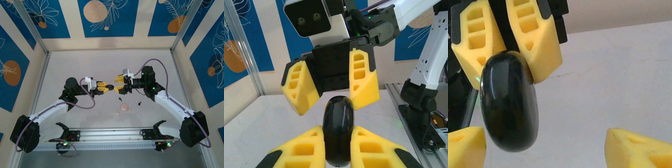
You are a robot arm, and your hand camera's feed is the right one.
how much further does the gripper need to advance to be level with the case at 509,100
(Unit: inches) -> 0.3 inches.
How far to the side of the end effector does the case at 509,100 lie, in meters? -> 0.015 meters to the left.
